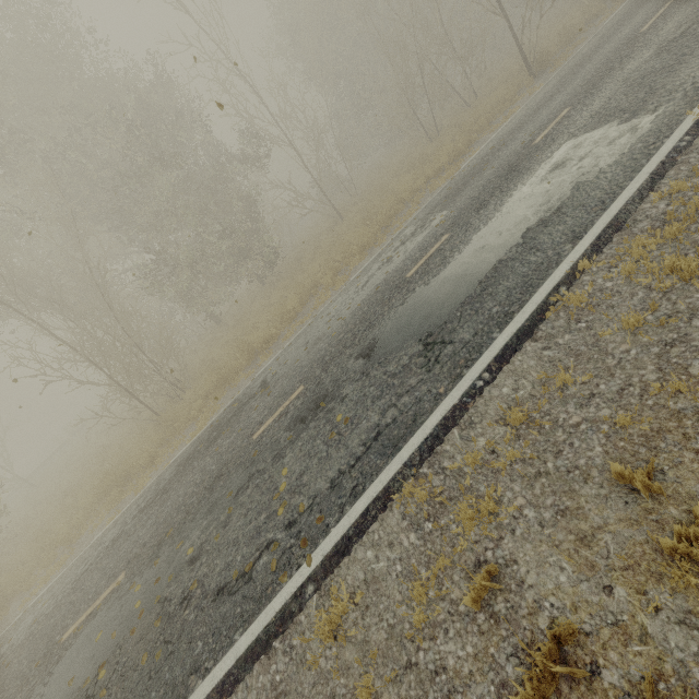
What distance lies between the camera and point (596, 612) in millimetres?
2434

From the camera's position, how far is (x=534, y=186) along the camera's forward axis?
723cm

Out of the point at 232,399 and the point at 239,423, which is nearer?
the point at 239,423

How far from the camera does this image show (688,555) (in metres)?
2.30

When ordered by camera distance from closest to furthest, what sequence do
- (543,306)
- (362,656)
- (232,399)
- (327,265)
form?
(362,656), (543,306), (232,399), (327,265)

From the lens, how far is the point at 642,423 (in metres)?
3.08

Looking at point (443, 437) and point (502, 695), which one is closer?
point (502, 695)

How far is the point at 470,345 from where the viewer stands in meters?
5.07

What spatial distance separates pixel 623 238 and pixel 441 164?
36.1 ft

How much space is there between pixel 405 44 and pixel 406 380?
64.9 feet

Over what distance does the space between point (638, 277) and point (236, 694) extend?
6.54 metres

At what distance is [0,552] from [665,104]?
30.4 metres

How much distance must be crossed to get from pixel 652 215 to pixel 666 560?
4.49m

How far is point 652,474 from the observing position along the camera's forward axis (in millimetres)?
2752

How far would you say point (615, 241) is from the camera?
15.9ft

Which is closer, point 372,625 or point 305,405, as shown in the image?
point 372,625

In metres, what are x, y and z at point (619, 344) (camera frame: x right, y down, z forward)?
(2.91, -0.05, 3.76)

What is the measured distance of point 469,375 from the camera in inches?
185

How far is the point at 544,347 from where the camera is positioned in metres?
4.36

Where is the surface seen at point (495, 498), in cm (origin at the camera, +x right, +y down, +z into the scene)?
(144, 147, 346)

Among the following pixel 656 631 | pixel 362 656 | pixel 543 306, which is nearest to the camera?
pixel 656 631

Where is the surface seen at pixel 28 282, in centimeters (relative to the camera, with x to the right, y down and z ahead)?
(-1165, -244, 1270)
